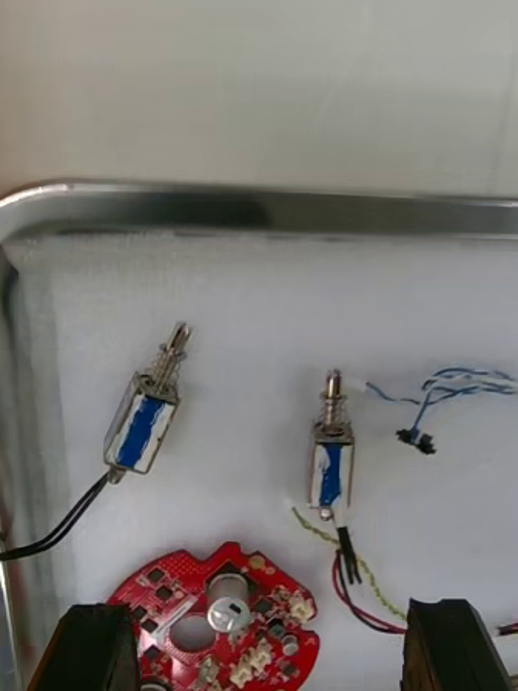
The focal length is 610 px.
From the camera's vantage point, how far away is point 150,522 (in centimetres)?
23.1

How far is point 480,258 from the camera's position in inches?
8.42

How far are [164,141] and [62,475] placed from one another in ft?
0.395

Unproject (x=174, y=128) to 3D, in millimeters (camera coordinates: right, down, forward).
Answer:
(-25, -66, 183)

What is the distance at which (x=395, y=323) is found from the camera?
21.7cm

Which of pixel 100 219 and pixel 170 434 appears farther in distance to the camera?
pixel 170 434

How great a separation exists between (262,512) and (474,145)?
0.509 feet

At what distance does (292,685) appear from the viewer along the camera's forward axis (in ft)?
0.855

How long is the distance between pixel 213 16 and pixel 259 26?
0.014m

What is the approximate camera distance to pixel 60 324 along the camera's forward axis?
0.195 metres

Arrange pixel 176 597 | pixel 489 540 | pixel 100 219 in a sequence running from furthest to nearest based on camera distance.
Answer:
pixel 489 540
pixel 176 597
pixel 100 219

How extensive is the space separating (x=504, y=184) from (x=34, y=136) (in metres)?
0.155

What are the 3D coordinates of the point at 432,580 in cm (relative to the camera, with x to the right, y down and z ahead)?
(7.8, 10.5, 27.0)

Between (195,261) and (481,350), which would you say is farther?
(481,350)

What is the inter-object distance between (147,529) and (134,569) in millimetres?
20

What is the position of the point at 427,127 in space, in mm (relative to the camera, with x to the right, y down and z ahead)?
(56, -72, 196)

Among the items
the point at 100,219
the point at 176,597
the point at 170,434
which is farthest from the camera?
the point at 176,597

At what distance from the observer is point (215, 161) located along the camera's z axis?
7.41 inches

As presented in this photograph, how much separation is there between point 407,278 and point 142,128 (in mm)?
101

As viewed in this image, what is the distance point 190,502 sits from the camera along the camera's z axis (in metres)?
0.230

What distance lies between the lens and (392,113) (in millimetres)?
192

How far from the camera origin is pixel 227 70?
17.9cm

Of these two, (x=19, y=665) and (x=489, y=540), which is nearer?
(x=19, y=665)
